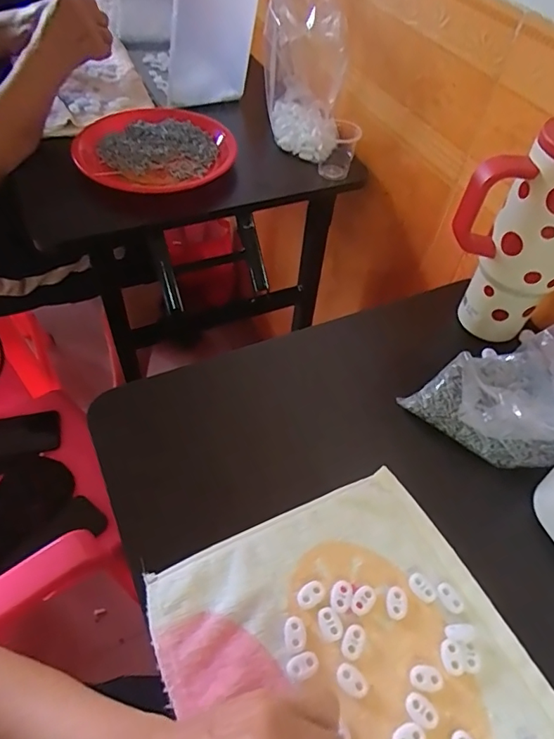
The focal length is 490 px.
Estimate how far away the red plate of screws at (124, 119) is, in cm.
72.6
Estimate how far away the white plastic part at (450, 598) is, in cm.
36.7
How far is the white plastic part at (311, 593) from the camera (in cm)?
36.1
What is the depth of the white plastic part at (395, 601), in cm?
36.0
